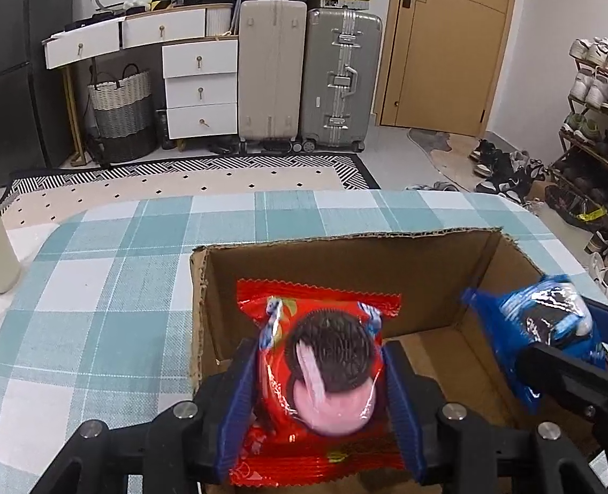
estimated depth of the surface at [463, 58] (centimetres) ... 258.0
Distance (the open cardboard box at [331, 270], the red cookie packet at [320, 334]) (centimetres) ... 13.3
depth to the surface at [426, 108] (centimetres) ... 287.7
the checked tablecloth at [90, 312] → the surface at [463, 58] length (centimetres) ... 349.0
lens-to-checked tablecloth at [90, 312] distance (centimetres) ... 32.1
